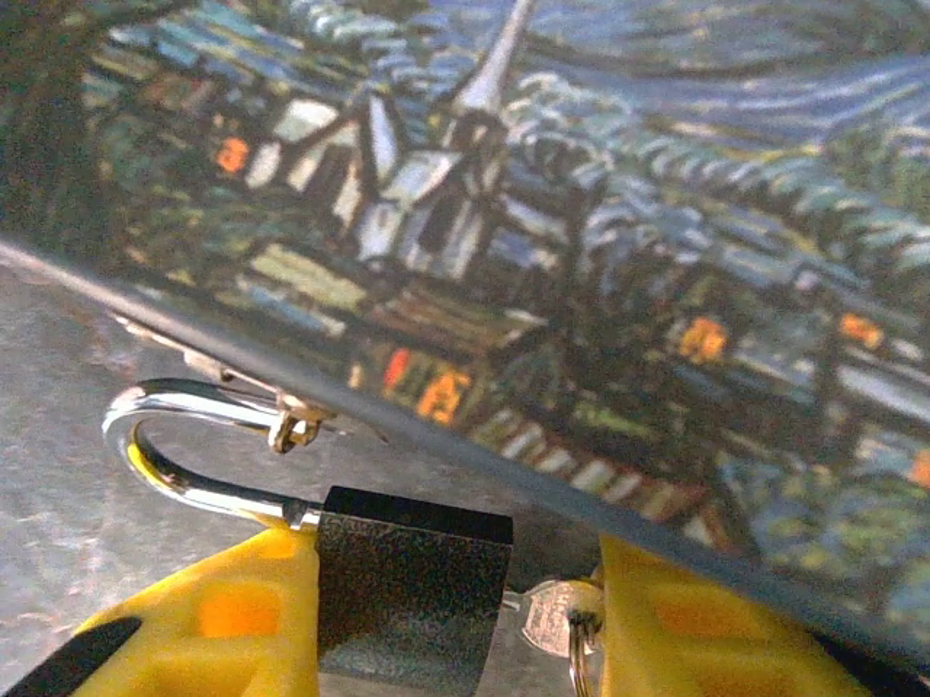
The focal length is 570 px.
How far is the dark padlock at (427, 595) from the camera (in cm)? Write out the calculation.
True size ≈ 2.5 cm
Opposite edges: (319, 576), (498, 609)
Size in pixels = sqrt((498 - 319)^2 + (609 - 576)^2) = 182 px
Depth = focal length * true size / size in pixels = 570 * 2.5 / 182 = 7.8 cm
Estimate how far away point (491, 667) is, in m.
0.101
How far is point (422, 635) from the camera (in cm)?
8.0
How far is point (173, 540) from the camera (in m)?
0.109
